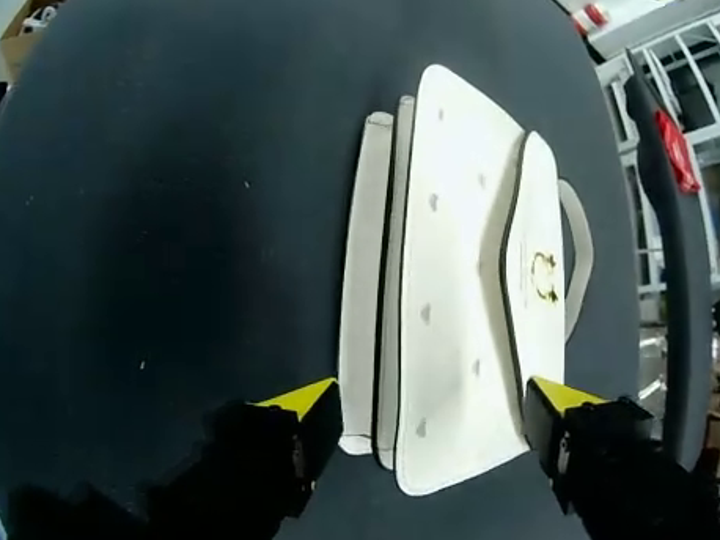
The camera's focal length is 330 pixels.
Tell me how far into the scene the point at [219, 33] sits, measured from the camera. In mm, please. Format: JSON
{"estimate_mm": 159}
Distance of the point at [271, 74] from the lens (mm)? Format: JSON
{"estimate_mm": 172}
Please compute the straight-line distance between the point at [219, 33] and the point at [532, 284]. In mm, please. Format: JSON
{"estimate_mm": 239}
